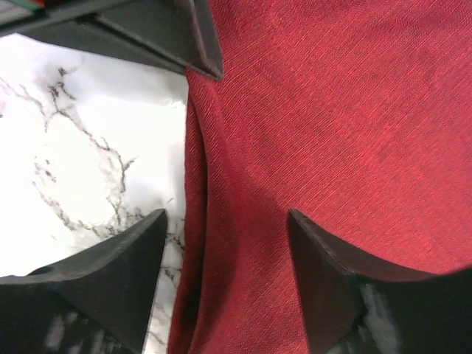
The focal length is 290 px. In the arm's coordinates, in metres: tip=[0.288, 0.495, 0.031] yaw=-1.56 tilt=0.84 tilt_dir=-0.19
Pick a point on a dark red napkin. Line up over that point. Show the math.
Dark red napkin: pixel (336, 118)
Going straight down, the gripper lands at: (225, 215)
Error right in the picture: about 0.067 m
Error up in the picture: about 0.053 m
Picture right, in the arm's axes = (cos(yaw), sin(yaw)) = (cos(-1.56), sin(-1.56)) = (0.011, -1.000)
Picture up, in the arm's axes = (-sin(yaw), cos(yaw)) = (1.000, 0.011)
Move = error right * picture right + error up * picture up = 0.067 * (0.011, -1.000) + 0.053 * (1.000, 0.011) = (0.054, -0.066) m
Target = tip + move = (0.288, 0.495) + (0.054, -0.066) = (0.342, 0.429) m
Distance to move = sqrt(0.054^2 + (-0.066)^2) = 0.085 m
Lined up before moving (within 0.02 m)? 0.085 >= 0.02, so no
